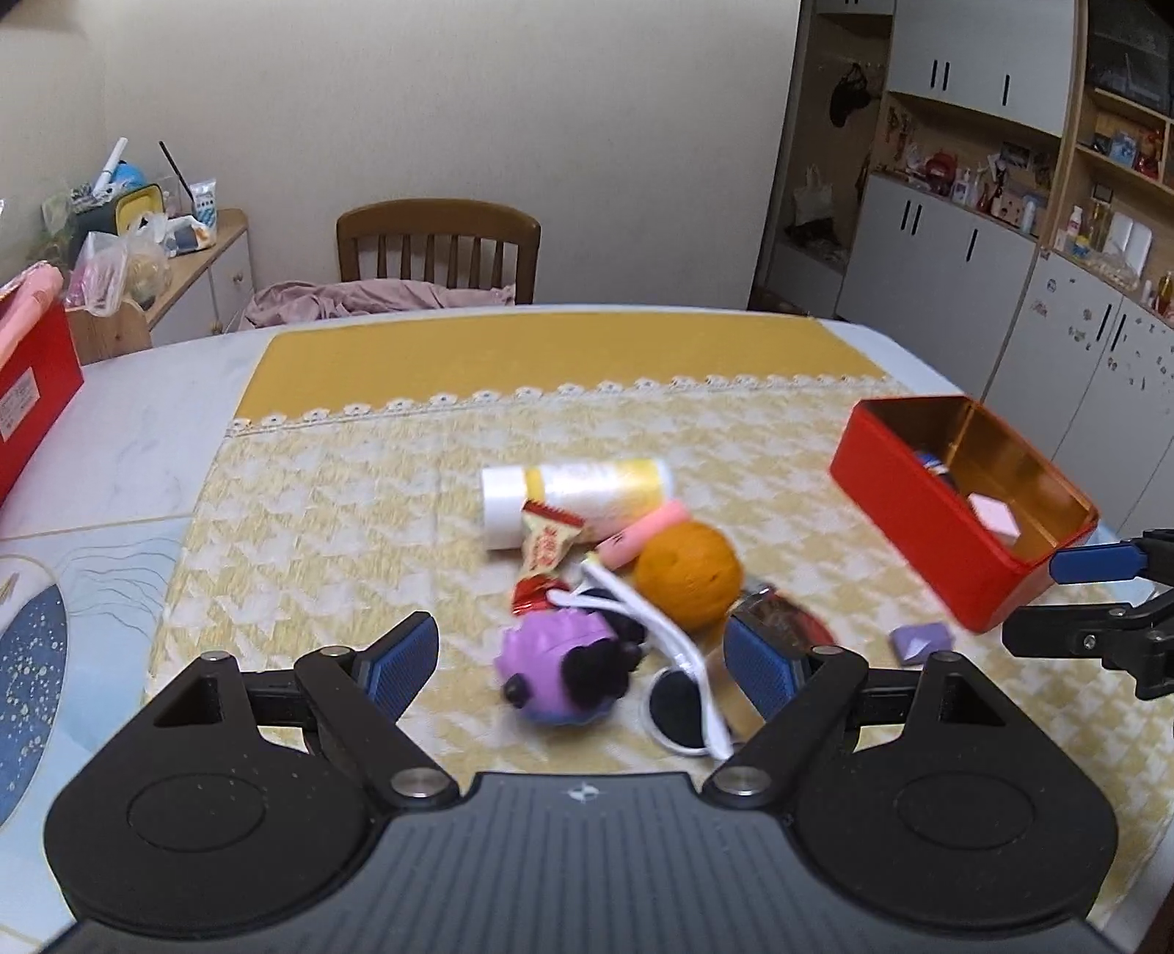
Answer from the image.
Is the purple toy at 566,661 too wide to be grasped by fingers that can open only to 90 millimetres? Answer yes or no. No
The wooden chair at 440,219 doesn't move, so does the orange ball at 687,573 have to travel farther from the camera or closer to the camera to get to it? farther
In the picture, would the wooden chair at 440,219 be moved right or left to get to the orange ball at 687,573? right
